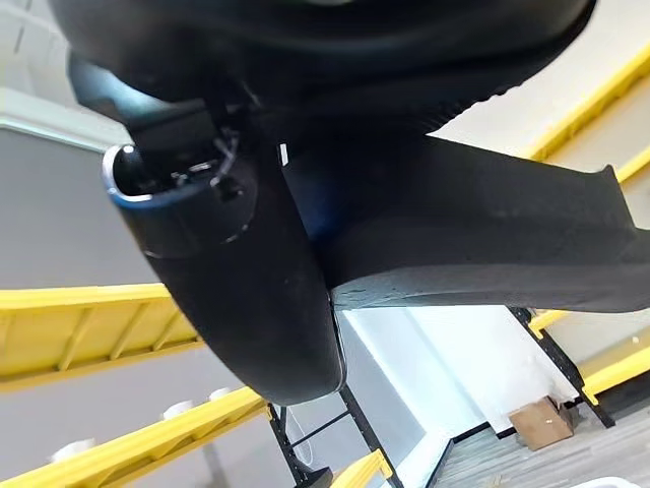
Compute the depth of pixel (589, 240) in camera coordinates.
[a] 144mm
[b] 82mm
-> [a]
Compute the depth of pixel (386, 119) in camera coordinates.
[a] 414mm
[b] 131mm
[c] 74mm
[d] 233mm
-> [c]
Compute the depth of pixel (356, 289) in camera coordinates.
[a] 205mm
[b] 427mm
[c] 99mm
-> [c]
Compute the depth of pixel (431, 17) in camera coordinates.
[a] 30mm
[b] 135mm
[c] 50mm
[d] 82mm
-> [c]
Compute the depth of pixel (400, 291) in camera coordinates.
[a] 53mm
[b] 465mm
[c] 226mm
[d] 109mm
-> [d]
